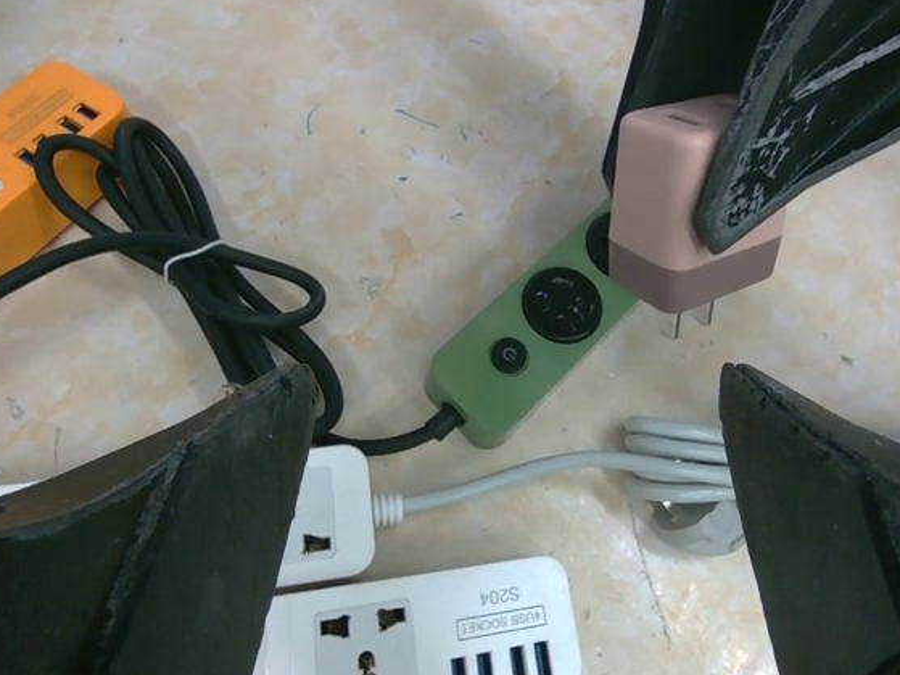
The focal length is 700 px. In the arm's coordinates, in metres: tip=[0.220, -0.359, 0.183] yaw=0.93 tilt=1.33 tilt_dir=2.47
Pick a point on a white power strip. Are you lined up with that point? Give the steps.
White power strip: at (467, 622)
Where the gripper would land, going straight down: (454, 502)
Offset right in the image ≈ 0.006 m
Offset up in the image ≈ -0.044 m
Image right, in the arm's axes = (cos(yaw), sin(yaw)) = (cos(0.93), sin(0.93)) = (0.598, 0.802)
Image up, in the arm's axes = (-sin(yaw), cos(yaw)) = (-0.802, 0.598)
Move = offset right · image right + offset up · image up = 0.006 · (0.598, 0.802) + (-0.044) · (-0.802, 0.598) = (0.039, -0.021) m
Target = tip + move = (0.220, -0.359) + (0.039, -0.021) = (0.259, -0.380) m
Length of the move = √(0.039² + (-0.021)²) = 0.044 m
Lined up (within 0.02 m)? 0.044 ≥ 0.02, so no
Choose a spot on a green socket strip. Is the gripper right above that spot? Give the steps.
Green socket strip: at (520, 347)
Where the gripper would land, going straight down: (454, 502)
Offset right in the image ≈ 0.024 m
Offset up in the image ≈ 0.063 m
Image right, in the arm's axes = (cos(yaw), sin(yaw)) = (cos(0.93), sin(0.93)) = (0.598, 0.802)
Image up, in the arm's axes = (-sin(yaw), cos(yaw)) = (-0.802, 0.598)
Move = offset right · image right + offset up · image up = 0.024 · (0.598, 0.802) + 0.063 · (-0.802, 0.598) = (-0.036, 0.057) m
Target = tip + move = (0.220, -0.359) + (-0.036, 0.057) = (0.184, -0.302) m
Length of the move = √((-0.036)² + 0.057²) = 0.067 m
Lined up (within 0.02 m)? 0.067 ≥ 0.02, so no
